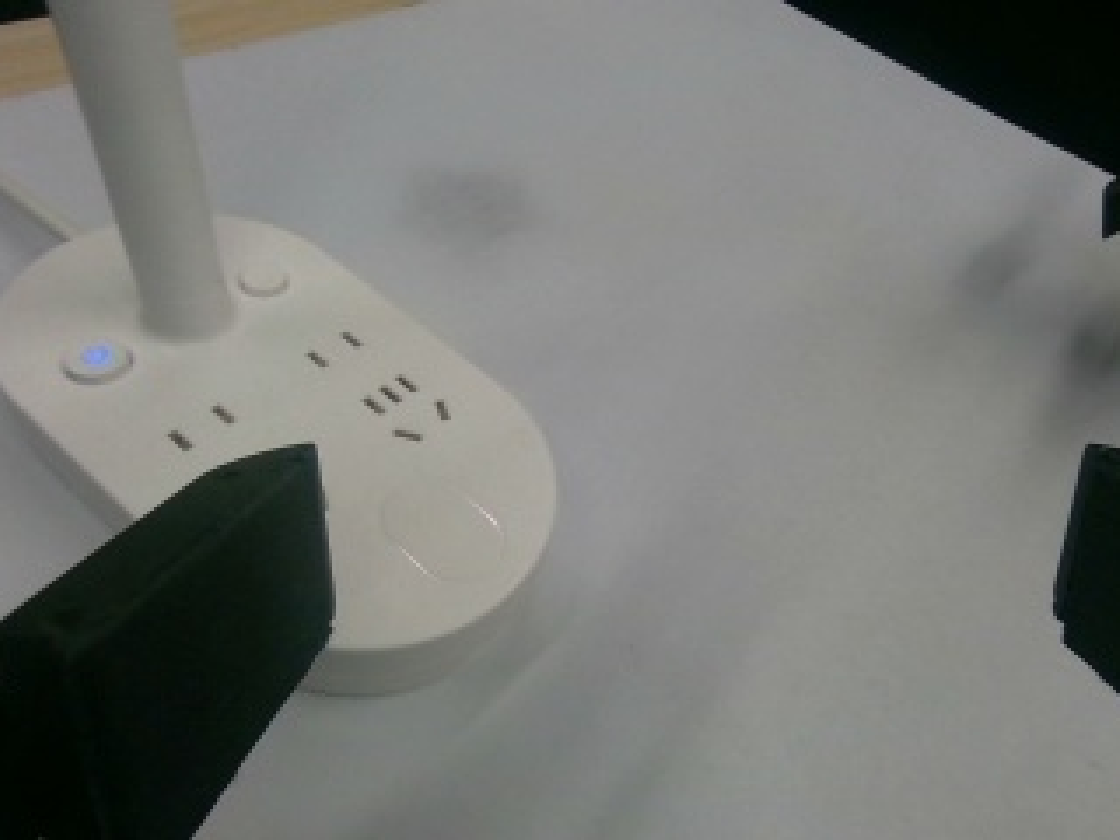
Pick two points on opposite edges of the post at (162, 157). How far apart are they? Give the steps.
Real span ≈ 2.3 cm
Endpoints: (104, 176), (197, 147)
Span in pixels = √((197 − 104)² + (176 − 147)²) = 97 px
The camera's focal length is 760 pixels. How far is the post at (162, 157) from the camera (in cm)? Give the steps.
Distance from the camera = focal length × real span ÷ span in pixels = 760 × 2.3 ÷ 97 = 18.0 cm
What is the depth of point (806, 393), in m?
0.310
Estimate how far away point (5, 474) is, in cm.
21.1
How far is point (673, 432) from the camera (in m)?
0.279
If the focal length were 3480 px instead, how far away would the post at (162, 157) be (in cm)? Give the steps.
Distance from the camera = focal length × real span ÷ span in pixels = 3480 × 2.3 ÷ 97 = 82.5 cm
